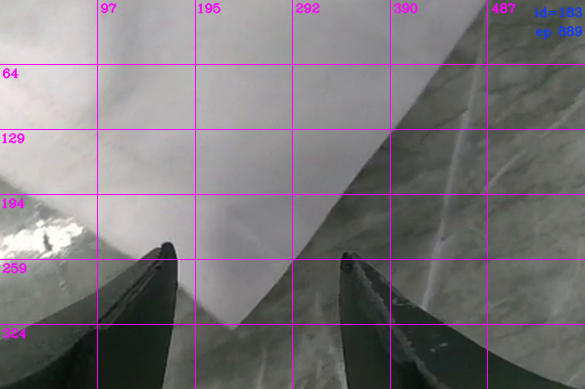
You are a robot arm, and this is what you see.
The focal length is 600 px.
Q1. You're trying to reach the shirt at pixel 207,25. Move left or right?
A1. Left.

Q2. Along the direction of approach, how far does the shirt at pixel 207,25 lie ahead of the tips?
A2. 6.3 centimeters.

